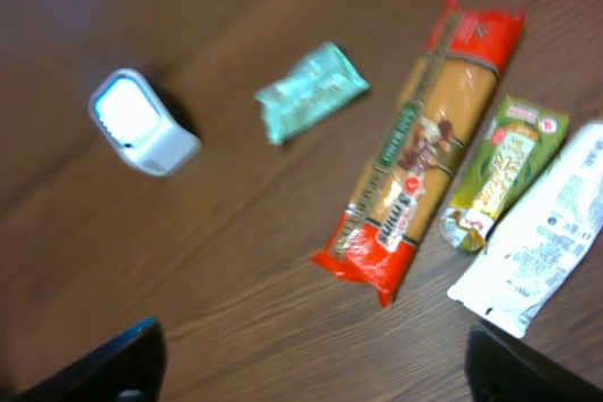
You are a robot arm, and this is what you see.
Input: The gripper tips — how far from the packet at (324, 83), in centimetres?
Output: approx. 38.3 centimetres
